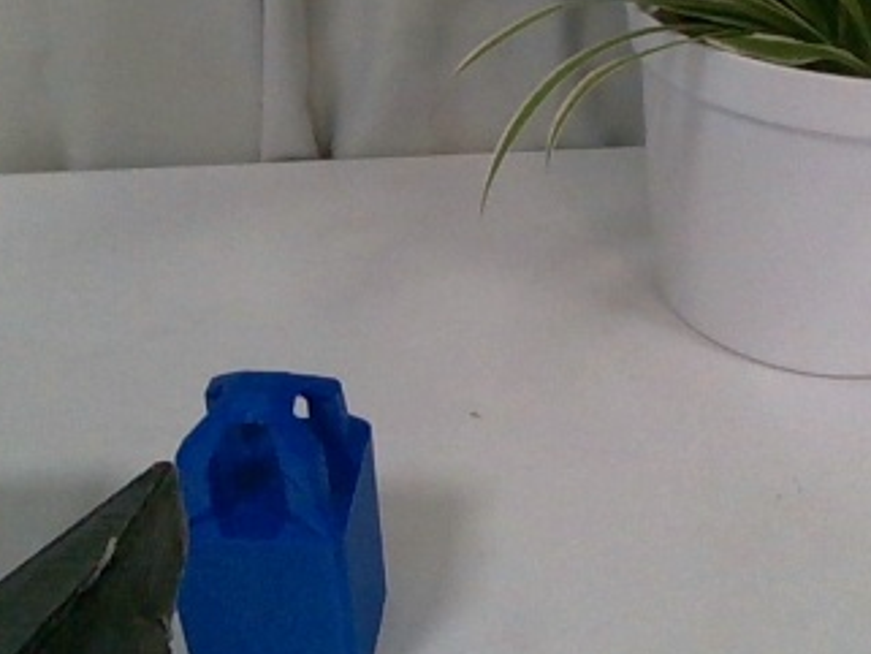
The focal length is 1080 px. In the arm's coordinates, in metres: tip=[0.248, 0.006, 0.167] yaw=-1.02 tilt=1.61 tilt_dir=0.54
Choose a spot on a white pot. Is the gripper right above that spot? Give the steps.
White pot: pixel (839, 218)
Going straight down, the gripper lands: below the picture
Offset right in the picture ≈ 0.099 m
Offset up in the picture ≈ 0.253 m
Picture right, in the arm's axes = (cos(yaw), sin(yaw)) = (cos(-1.02), sin(-1.02)) = (0.523, -0.852)
Picture up, in the arm's axes = (-sin(yaw), cos(yaw)) = (0.852, 0.523)
Move = offset right × picture right + offset up × picture up = 0.099 × (0.523, -0.852) + 0.253 × (0.852, 0.523) = (0.267, 0.048) m
New position = tip + move = (0.248, 0.006) + (0.267, 0.048) = (0.515, 0.054) m
Distance to move = √(0.267² + 0.048²) = 0.271 m
Lined up (within 0.02 m)? 0.271 ≥ 0.02, so no
